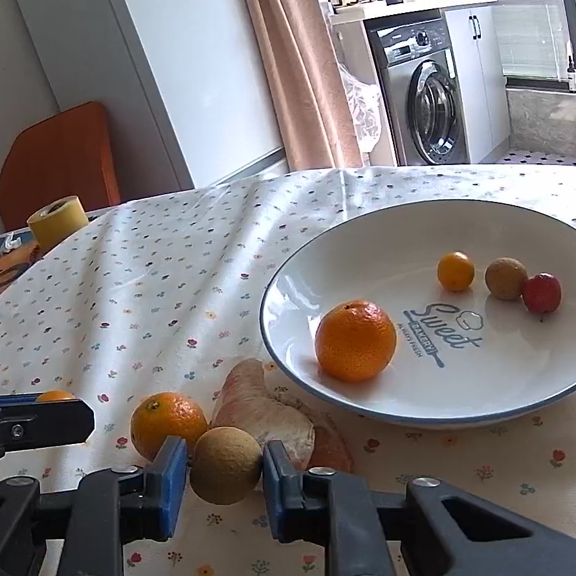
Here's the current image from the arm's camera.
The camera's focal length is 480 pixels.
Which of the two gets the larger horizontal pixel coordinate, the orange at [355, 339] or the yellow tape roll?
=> the orange
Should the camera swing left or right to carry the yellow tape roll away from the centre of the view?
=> right
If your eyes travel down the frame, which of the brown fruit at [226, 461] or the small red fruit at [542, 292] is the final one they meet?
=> the brown fruit
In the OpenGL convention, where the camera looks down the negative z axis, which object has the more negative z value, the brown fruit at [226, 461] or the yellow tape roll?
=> the yellow tape roll
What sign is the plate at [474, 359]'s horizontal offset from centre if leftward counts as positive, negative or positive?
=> negative
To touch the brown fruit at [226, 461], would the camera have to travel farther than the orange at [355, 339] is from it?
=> no
